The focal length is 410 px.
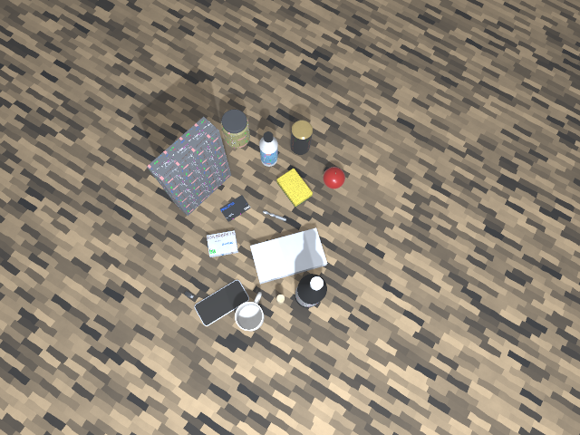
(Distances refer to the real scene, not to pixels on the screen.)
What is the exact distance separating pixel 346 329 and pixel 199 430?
0.50 meters

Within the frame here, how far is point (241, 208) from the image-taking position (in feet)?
4.26

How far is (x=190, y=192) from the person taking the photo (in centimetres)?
117.5

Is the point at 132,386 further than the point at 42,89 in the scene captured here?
No

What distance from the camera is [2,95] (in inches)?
54.45

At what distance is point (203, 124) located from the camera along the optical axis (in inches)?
40.90

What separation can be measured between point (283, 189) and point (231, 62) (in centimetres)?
52.0

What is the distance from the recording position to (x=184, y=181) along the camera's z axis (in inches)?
43.01

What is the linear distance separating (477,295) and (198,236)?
2.889 feet

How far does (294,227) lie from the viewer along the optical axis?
1.29m

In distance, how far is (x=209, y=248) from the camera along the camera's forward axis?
4.044ft

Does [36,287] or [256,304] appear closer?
[256,304]

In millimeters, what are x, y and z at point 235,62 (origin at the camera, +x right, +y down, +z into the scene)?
(-196, -553, 1451)

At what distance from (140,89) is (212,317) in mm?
824

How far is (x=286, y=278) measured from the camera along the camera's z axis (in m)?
1.24

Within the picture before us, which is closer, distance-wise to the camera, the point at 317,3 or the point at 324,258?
the point at 324,258

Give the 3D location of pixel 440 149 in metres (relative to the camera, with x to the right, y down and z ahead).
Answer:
(0.515, -0.234, 1.384)

